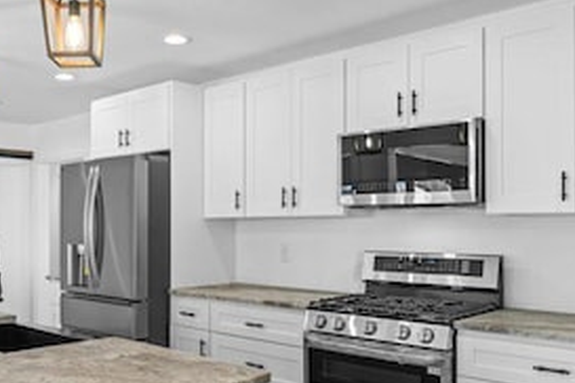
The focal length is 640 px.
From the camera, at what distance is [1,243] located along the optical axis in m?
6.06

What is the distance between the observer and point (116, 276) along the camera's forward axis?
13.5 feet

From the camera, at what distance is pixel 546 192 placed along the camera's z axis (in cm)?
307

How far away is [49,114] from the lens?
19.3 ft

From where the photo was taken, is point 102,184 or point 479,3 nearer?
point 479,3

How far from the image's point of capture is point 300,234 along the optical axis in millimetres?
4279

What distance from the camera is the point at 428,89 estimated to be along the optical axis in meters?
3.42

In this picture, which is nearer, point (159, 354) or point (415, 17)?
point (159, 354)

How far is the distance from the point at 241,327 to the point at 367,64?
1.66 meters

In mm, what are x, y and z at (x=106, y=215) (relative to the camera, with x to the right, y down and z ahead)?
(-1241, 170, 4201)

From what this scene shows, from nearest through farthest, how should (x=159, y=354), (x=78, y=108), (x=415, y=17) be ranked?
(x=159, y=354), (x=415, y=17), (x=78, y=108)

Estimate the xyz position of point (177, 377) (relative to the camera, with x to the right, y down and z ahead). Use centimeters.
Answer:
(-30, 50, 165)

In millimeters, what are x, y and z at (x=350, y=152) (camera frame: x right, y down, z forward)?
(331, -206, 3654)

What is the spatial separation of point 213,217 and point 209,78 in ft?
3.44

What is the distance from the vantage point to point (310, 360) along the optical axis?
10.8ft

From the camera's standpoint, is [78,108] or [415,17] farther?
[78,108]

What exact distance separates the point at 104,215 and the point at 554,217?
2.70m

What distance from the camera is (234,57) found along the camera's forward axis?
4.13 metres

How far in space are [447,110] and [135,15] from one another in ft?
5.41

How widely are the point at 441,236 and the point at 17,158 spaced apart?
4505mm

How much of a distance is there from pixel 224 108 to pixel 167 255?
41.9 inches

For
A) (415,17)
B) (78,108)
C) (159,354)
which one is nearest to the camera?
(159,354)

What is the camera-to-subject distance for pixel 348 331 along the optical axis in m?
3.14
